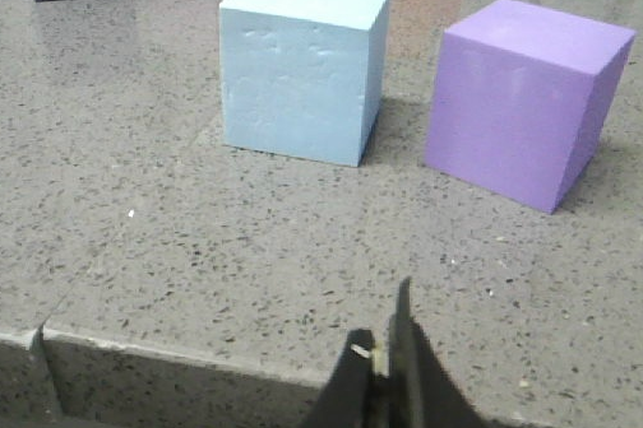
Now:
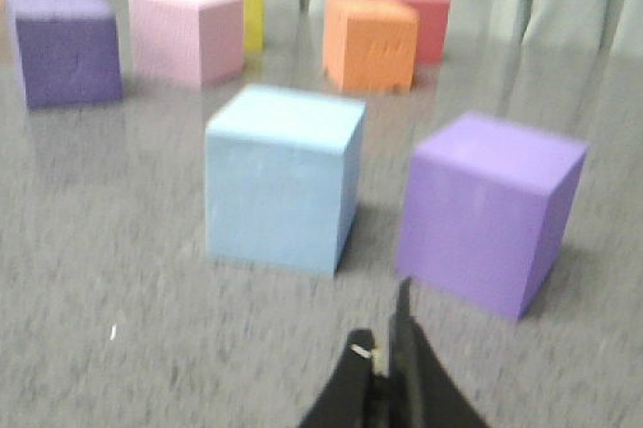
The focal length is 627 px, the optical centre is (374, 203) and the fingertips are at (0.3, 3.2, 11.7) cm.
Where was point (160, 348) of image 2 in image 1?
[179, 229]
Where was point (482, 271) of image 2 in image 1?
[517, 161]
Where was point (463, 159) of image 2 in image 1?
[499, 42]
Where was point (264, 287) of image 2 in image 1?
[286, 174]
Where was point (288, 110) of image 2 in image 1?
out of view
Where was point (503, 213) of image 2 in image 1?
[541, 99]
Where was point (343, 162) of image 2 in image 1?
[368, 47]
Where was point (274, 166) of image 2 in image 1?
[294, 48]
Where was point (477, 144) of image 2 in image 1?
[515, 26]
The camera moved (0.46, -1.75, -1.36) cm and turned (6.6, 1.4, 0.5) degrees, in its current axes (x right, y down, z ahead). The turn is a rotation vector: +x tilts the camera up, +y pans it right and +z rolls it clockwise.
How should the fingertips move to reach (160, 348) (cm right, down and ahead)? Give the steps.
Match in image 1: (179, 229)
Lens distortion: small
With the camera's turn undone = (179, 229) rotated by (-6.6, -1.4, -0.5) degrees = (160, 304)
Parallax in y = 304 - 348 = -44 px
Pixels from centre = 304 - 203 = 101 px
Depth = (focal length × move down - pixels from centre × move ahead) / parallax = (627 × (-1.75) - 101 × (-1.36)) / (-44) = (-1097.25 - (-137.36)) / (-44) = -959.89 / (-44) = 21.8 cm
Right of the camera = (x - centre x) × depth / focal length = (160 - 374) × 21.8 / 627 = -7.4 cm
Down from the camera = (y - centre y) × depth / focal length = (348 - 203) × 21.8 / 627 = 5.0 cm
Offset = (right, down, depth) - fingertips = (-7.4, 5.0, 21.8) - (0.3, 3.2, 11.7) = (-7.7, 1.8, 10.1) cm
Would closing now pinch that exact spot? no
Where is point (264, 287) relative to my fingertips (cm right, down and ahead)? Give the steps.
Match in image 1: (286, 174)
Lens distortion: small
With the camera's turn undone = (286, 174) rotated by (-6.6, -1.4, -0.5) degrees = (270, 247)
Parallax in y = 247 - 287 = -40 px
Pixels from centre = 247 - 203 = 44 px
Depth = (focal length × move down - pixels from centre × move ahead) / parallax = (627 × (-1.75) - 44 × (-1.36)) / (-40) = (-1097.25 - (-59.84)) / (-40) = -1037.41 / (-40) = 25.9 cm
Right of the camera = (x - centre x) × depth / focal length = (264 - 374) × 25.9 / 627 = -4.5 cm
Down from the camera = (y - centre y) × depth / focal length = (287 - 203) × 25.9 / 627 = 3.5 cm
Offset = (right, down, depth) - fingertips = (-4.5, 3.5, 25.9) - (0.3, 3.2, 11.7) = (-4.8, 0.3, 14.2) cm
Would closing now pinch that exact spot? no
